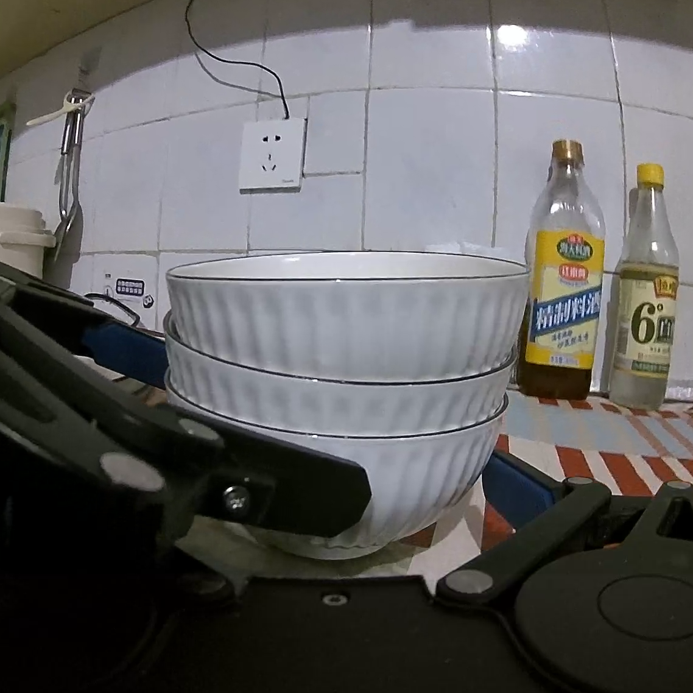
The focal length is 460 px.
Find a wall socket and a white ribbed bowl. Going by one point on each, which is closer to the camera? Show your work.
Wall socket: at (271, 164), depth ≈ 53.6 cm
White ribbed bowl: at (358, 315), depth ≈ 9.2 cm
Comparison: 9.2 < 53.6
Closer: white ribbed bowl
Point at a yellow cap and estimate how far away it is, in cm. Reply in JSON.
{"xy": [650, 172], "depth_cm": 35.3}
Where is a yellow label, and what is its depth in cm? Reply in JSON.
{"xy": [565, 296], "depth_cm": 39.0}
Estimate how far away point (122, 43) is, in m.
0.598
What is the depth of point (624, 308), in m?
0.380
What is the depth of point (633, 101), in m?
0.381
